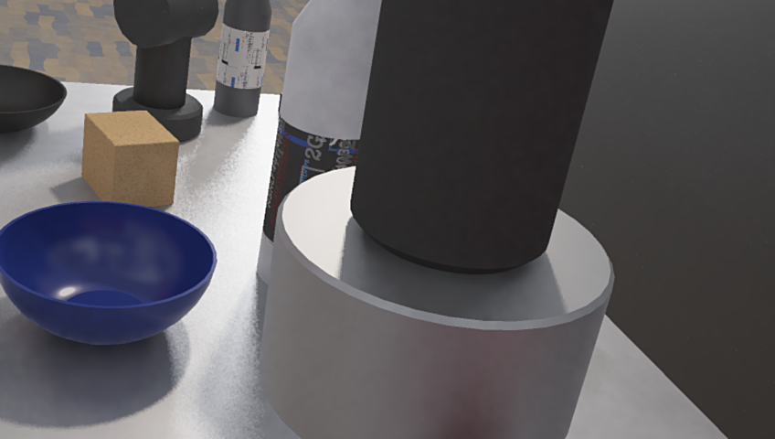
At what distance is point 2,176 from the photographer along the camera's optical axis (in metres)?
0.906

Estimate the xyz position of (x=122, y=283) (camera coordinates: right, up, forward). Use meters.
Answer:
(-0.224, -0.054, 0.764)

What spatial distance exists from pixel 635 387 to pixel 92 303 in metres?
0.465

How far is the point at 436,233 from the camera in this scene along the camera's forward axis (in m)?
0.167

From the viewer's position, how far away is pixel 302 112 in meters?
0.743

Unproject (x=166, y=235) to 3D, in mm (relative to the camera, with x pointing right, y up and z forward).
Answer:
(-189, -14, 773)

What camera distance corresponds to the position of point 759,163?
1.035 m

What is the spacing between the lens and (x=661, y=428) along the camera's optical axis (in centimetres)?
73.7

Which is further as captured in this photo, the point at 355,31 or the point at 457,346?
the point at 355,31

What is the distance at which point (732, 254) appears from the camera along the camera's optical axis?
1072mm

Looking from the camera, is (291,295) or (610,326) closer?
(291,295)

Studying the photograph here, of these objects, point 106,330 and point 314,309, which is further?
point 106,330

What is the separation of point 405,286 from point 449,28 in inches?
1.85

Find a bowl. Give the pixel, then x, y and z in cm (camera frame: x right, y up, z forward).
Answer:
[104,270], at (-24.0, -4.3, 76.6)

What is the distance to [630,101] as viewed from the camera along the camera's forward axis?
1.245 m

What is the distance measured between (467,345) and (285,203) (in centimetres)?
5.3

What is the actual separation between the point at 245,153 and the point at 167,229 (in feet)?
1.046

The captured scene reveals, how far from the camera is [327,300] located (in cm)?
16.5
